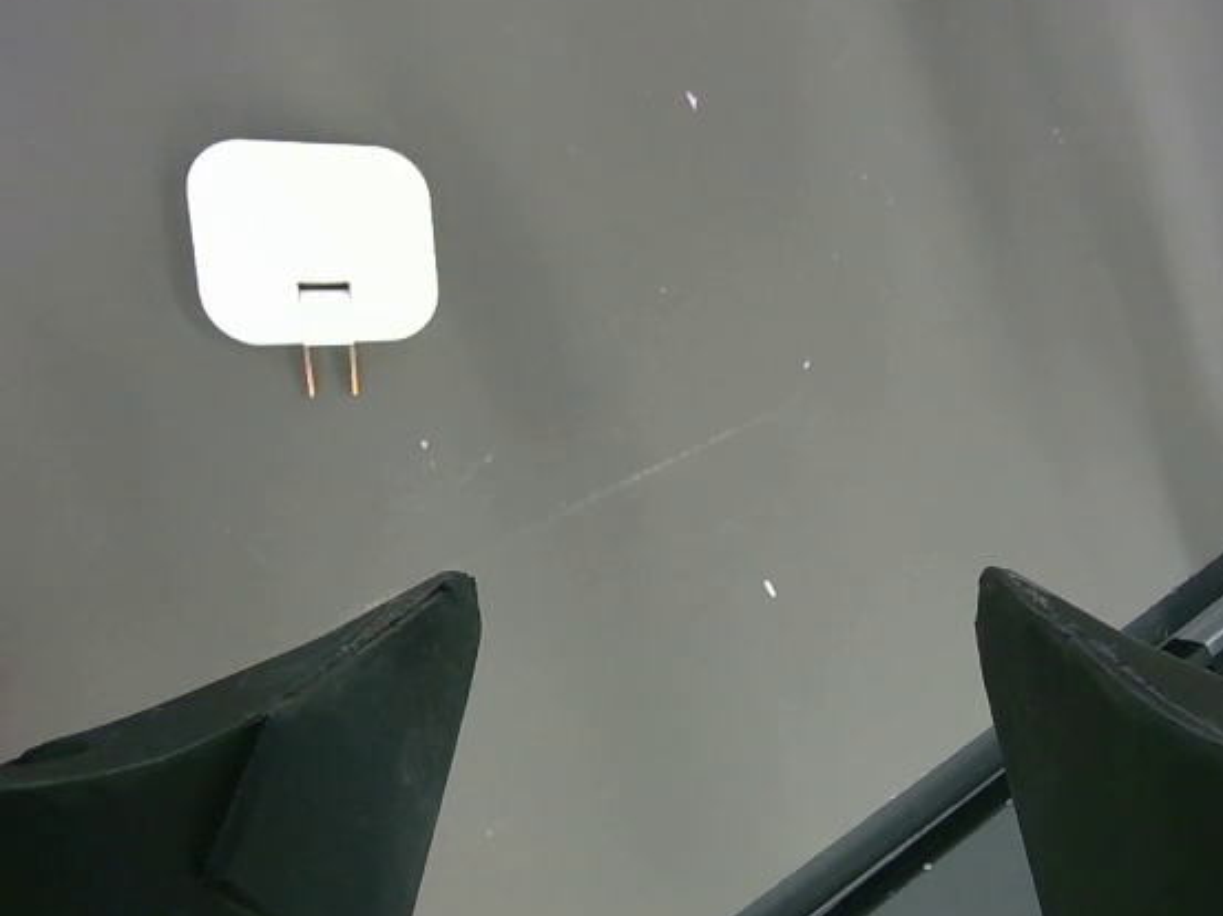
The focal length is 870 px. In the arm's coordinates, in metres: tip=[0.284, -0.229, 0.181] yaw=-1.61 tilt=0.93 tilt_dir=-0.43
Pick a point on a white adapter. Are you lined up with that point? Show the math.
White adapter: at (312, 235)
Spot straight below the gripper: (515, 521)
Gap right in the image ≈ -0.062 m
Gap up in the image ≈ 0.088 m
Image right, in the arm's axes = (cos(yaw), sin(yaw)) = (cos(-1.61), sin(-1.61)) = (-0.039, -0.999)
Image up, in the arm's axes = (-sin(yaw), cos(yaw)) = (0.999, -0.039)
Move = gap right * image right + gap up * image up = -0.062 * (-0.039, -0.999) + 0.088 * (0.999, -0.039) = (0.090, 0.059) m
Target = tip + move = (0.284, -0.229) + (0.090, 0.059) = (0.374, -0.170) m
Length of the move = sqrt(0.090^2 + 0.059^2) = 0.108 m
Lined up (within 0.02 m)? 0.108 >= 0.02, so no
